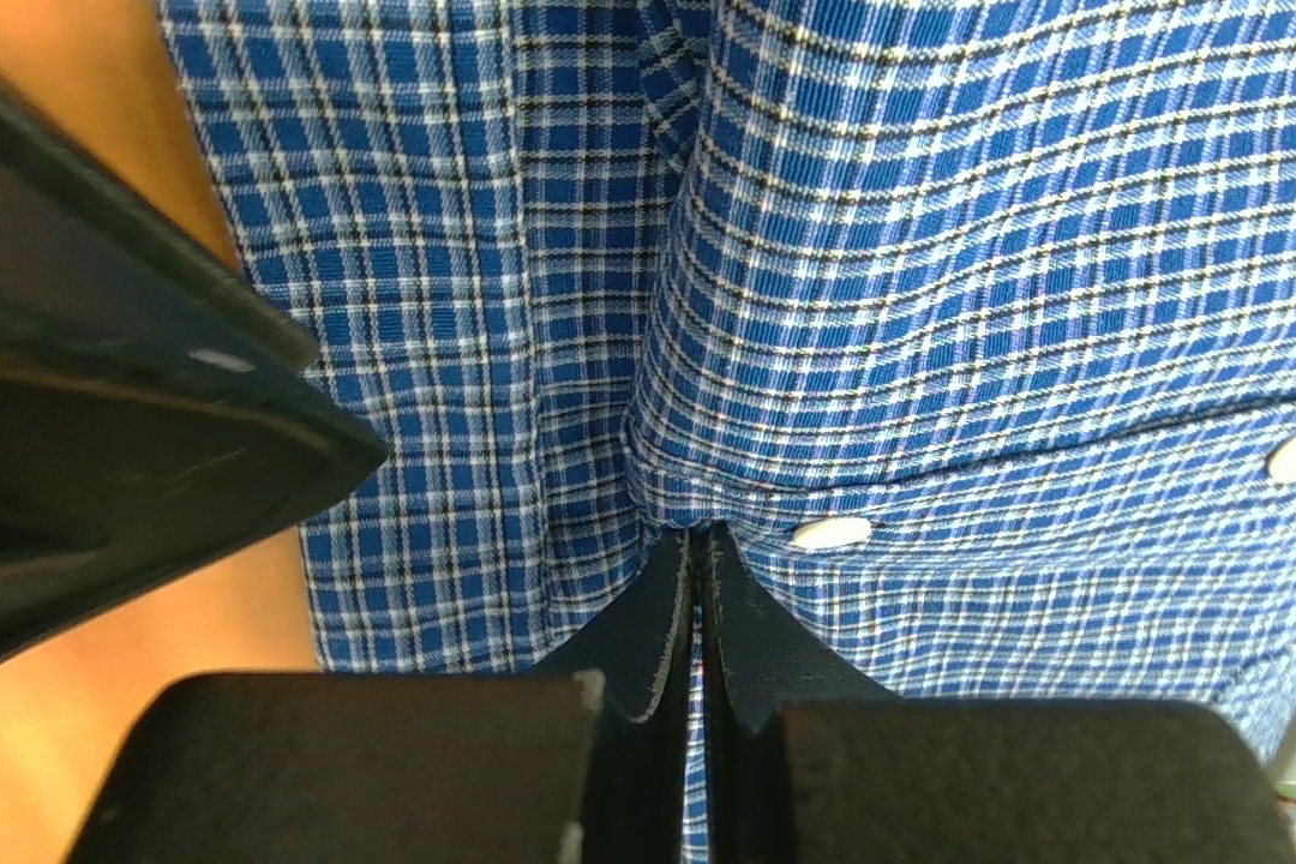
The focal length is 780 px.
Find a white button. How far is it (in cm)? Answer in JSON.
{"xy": [833, 532], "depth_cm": 14.1}
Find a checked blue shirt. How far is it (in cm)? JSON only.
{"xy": [935, 268], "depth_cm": 11.2}
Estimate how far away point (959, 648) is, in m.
0.167
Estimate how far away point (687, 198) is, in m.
0.111
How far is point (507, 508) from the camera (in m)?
0.134
